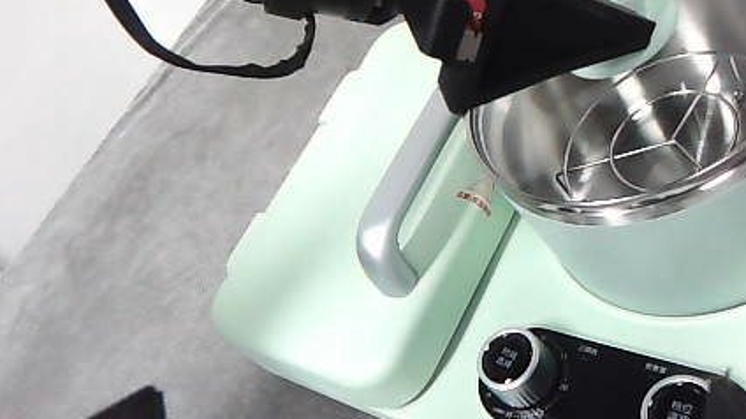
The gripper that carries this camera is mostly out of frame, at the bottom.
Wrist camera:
Input: Say whether the knob at [519, 372] is left of the gripper.
Output: no
Input: Estimate how much forward motion is left before the fingertips draw even with the knob at [519, 372]. Reply in plain English.
Output: Approx. 20.9 centimeters.
Input: how far left or right do the fingers have to go to be in line with the lid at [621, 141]
Reply in plain English.
Output: Around 9.0 centimeters to the right.
Input: From the tips of the fingers, how far forward along the approach axis is the lid? Reply in plain English.
Output: 26.5 centimeters in the pointing direction.
